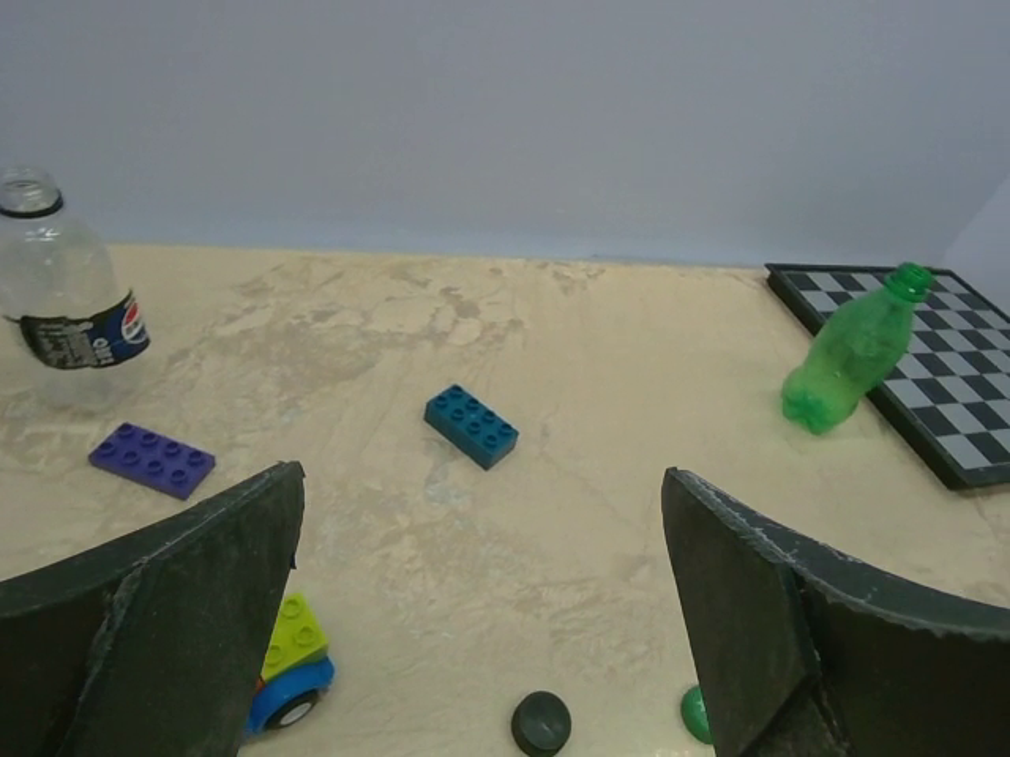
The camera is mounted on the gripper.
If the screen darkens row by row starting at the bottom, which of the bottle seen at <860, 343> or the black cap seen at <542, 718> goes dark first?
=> the black cap
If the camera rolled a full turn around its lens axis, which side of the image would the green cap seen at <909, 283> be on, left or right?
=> right
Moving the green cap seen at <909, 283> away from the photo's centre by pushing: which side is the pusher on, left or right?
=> left
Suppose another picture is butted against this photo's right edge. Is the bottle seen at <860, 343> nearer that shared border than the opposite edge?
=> yes
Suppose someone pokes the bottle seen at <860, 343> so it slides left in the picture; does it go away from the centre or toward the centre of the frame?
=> toward the centre
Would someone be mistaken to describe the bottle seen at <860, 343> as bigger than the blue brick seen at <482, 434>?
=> no
